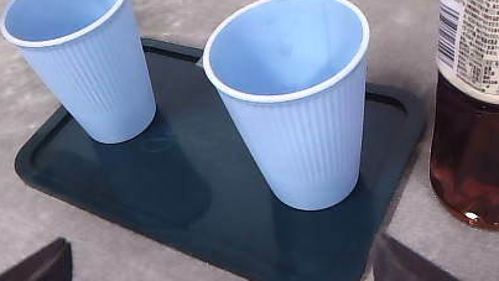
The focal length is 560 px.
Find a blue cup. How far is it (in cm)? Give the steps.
Location: (72, 11)
Edge pixels: (50, 88), (134, 15)
Span in pixels = √((134 - 50)² + (88 - 15)²) = 111 px
Real span ≈ 7.2 cm
Depth = focal length · real span / span in pixels = 560 · 7.2 / 111 = 36.3 cm
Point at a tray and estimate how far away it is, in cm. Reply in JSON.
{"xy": [182, 185], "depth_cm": 36.6}
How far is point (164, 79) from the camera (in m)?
0.443
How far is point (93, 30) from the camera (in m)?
0.327
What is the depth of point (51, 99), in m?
0.464
